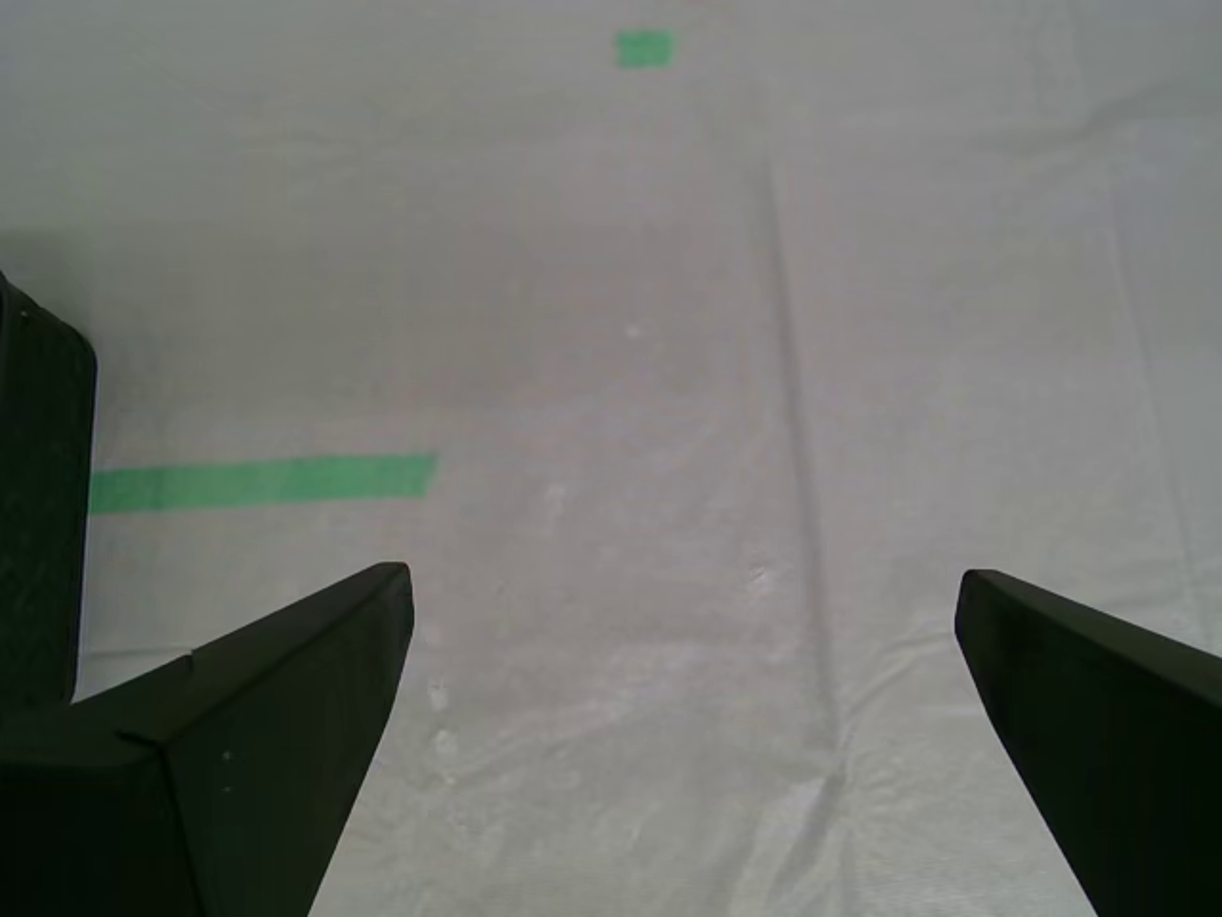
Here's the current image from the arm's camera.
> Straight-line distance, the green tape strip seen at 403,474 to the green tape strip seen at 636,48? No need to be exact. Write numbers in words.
Twenty-four centimetres
